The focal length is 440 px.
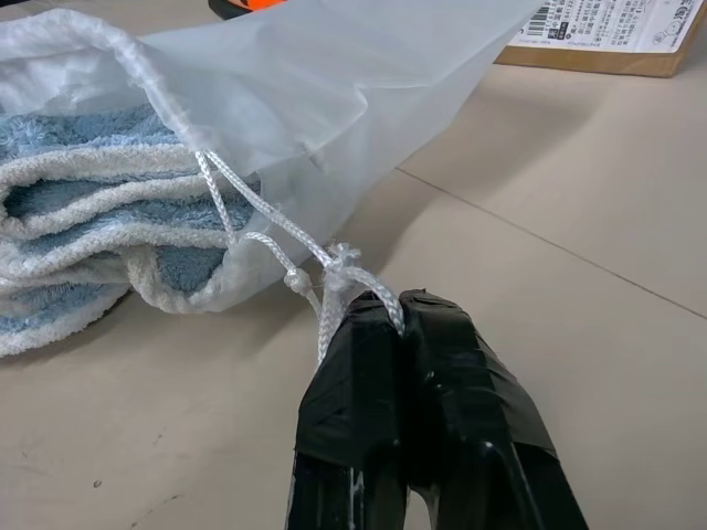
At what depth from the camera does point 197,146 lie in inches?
4.10

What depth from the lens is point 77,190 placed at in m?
0.118

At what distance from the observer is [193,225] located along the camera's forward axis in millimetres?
115

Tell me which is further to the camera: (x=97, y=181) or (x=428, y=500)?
(x=97, y=181)

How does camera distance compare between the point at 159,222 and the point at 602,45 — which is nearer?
the point at 159,222

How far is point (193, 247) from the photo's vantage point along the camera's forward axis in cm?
12.0

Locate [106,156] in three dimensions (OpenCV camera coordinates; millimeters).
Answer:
(-64, -29, 115)

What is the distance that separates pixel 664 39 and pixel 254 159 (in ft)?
1.013

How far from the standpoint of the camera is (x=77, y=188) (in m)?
0.118

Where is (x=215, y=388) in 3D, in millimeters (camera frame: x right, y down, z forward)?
(-44, 41, 146)

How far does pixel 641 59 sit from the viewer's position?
291 mm

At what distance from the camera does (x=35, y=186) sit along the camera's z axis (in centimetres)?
11.8

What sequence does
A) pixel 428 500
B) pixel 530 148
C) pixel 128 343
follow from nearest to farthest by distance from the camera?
pixel 428 500, pixel 128 343, pixel 530 148

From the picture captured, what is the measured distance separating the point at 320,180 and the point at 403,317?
2.73 inches

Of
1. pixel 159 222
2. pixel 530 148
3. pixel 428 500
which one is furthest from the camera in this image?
pixel 530 148

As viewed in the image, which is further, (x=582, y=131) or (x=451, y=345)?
(x=582, y=131)

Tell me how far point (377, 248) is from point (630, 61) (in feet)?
0.808

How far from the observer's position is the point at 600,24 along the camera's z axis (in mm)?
282

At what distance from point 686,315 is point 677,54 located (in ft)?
0.727

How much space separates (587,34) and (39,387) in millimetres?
359

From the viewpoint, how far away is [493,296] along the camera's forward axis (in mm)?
168

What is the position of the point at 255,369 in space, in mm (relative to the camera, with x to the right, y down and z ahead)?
(-32, 35, 149)
